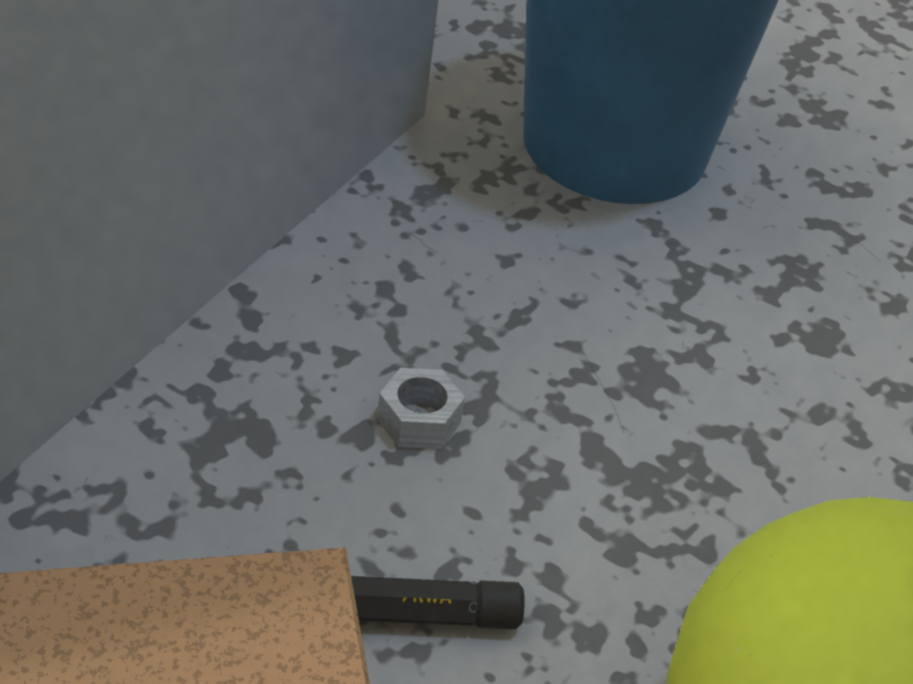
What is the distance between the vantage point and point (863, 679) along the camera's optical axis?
0.854ft

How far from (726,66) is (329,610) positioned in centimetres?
19.6

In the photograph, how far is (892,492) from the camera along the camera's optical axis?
1.228ft

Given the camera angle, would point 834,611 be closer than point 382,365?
Yes

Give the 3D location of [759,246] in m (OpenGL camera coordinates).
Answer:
(0.076, 0.024, -0.431)

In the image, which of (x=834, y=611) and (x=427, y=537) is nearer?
(x=834, y=611)

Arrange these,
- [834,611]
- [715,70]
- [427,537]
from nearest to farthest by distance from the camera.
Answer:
[834,611], [427,537], [715,70]

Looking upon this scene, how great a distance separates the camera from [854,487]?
37.4cm

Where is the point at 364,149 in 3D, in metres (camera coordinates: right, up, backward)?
(-0.023, 0.049, -0.431)

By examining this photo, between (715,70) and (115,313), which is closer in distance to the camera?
(115,313)

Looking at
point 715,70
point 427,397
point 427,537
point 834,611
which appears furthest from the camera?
point 715,70

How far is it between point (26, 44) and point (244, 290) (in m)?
0.115

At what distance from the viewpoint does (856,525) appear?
281mm

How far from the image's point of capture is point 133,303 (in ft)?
1.193

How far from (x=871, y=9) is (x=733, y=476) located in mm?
206

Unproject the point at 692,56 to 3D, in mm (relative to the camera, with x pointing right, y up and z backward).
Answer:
(55, 67, -400)

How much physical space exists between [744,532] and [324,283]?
4.51 inches

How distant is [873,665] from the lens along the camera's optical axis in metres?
0.261

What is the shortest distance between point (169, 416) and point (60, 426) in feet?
0.076

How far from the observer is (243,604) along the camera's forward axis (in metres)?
0.267

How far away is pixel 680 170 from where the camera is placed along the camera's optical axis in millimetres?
433

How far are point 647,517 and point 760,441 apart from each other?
0.122ft

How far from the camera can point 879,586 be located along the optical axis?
0.882ft
